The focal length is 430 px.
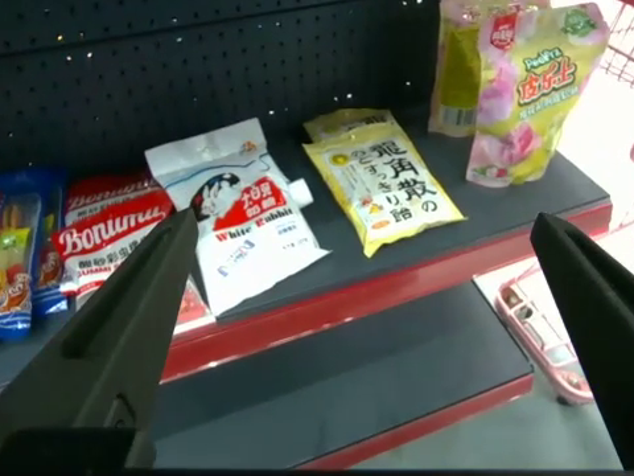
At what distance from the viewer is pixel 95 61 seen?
1.607ft

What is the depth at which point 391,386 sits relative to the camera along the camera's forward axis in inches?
30.20

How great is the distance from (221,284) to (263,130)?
27.4cm

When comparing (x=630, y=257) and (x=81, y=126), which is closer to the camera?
(x=81, y=126)

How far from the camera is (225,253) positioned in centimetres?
44.5

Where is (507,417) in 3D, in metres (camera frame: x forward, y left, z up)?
(0.818, -0.369, -0.347)

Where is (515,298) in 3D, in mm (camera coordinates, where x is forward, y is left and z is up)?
(878, -409, -125)

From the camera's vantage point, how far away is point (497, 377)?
77.6 cm

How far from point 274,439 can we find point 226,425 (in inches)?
3.33

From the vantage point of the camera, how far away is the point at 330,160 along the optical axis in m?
0.540

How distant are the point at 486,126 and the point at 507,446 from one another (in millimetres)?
612

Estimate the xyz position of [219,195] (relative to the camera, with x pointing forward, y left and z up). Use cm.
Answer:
(47.9, 10.7, 4.6)

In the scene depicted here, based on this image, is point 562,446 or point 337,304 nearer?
point 337,304

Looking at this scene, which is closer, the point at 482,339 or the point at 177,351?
the point at 177,351

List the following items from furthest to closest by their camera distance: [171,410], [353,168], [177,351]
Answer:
1. [171,410]
2. [353,168]
3. [177,351]

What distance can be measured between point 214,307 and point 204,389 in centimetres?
40.7

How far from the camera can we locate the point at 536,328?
2.721ft

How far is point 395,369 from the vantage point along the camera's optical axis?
0.786 meters

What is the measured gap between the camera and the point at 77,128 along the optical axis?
534 mm

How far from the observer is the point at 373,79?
626 mm

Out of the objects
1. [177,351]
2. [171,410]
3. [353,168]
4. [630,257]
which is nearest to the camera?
[177,351]

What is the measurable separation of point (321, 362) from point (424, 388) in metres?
0.191

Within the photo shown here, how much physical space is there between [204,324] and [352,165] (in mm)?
255
